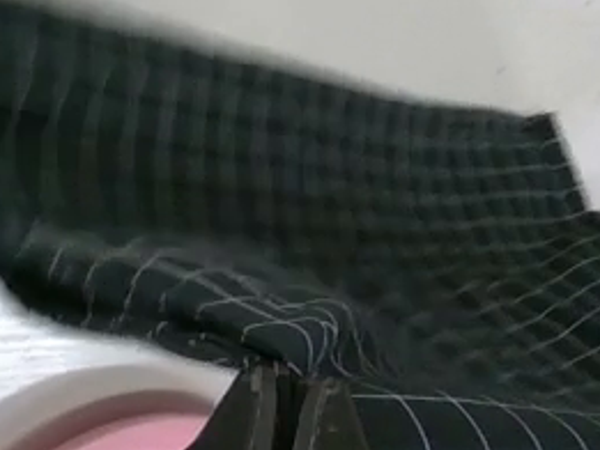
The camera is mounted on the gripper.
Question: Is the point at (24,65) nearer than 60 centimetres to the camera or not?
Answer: Yep

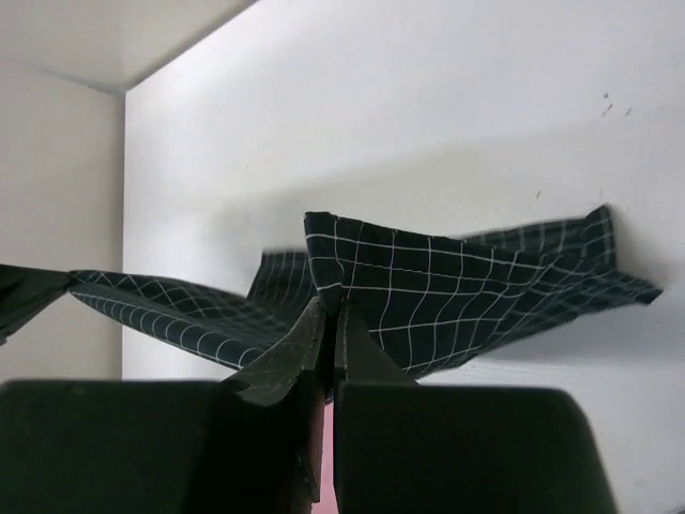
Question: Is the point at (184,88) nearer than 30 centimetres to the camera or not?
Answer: Nope

